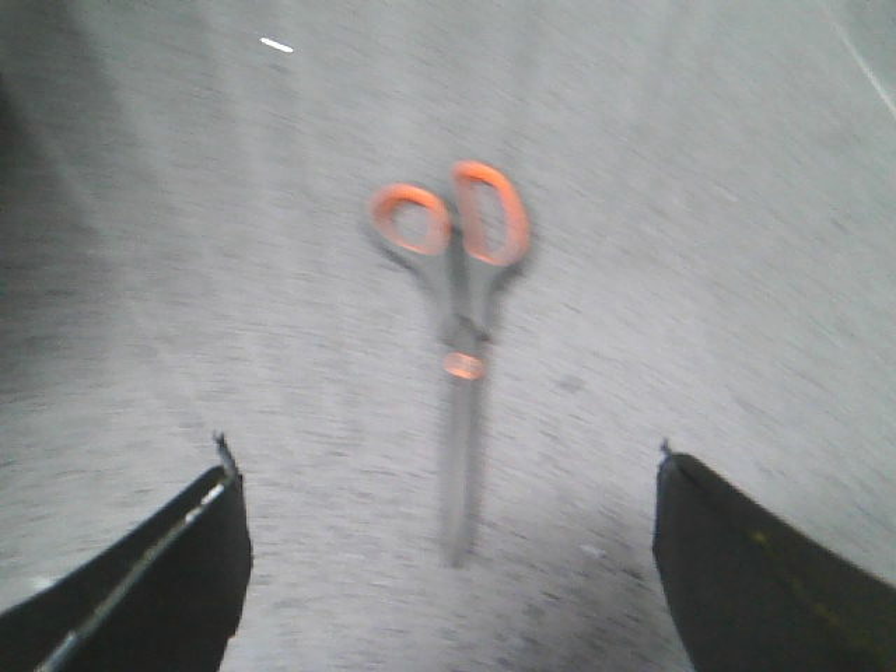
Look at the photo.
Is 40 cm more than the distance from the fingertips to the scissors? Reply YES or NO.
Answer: YES
